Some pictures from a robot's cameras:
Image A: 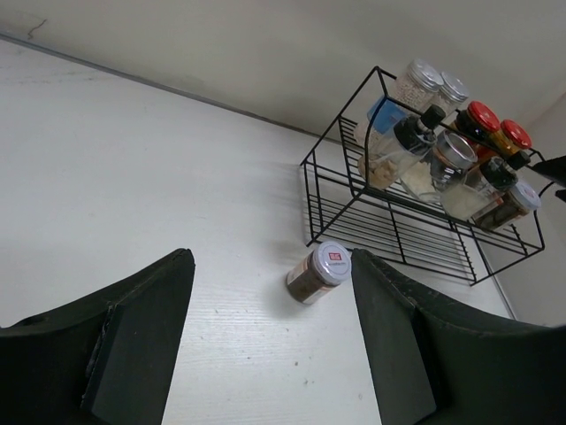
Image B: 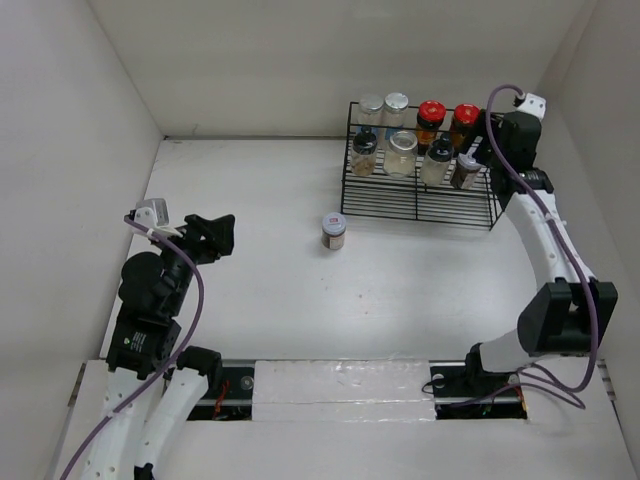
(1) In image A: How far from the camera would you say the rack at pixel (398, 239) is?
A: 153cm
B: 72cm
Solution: B
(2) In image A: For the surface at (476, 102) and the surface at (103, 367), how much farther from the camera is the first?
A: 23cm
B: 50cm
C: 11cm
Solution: B
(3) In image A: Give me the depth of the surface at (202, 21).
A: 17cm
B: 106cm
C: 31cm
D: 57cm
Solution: D
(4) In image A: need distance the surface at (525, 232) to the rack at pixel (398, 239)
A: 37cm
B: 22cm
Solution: A
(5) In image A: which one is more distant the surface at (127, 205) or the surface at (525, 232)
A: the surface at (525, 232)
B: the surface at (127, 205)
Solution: A
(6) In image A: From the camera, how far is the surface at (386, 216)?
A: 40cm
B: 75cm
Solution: B
